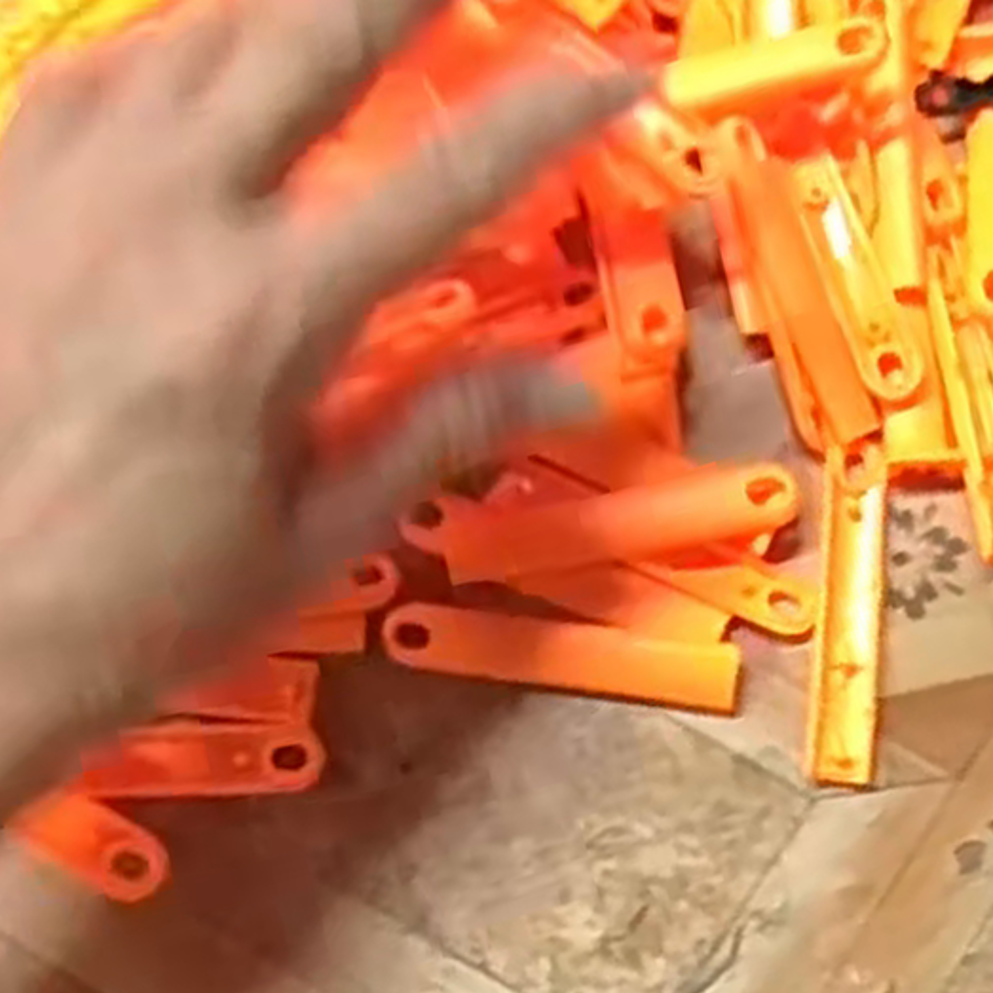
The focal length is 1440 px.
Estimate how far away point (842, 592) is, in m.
0.310
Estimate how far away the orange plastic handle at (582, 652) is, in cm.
30.9
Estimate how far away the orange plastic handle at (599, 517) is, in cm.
31.2
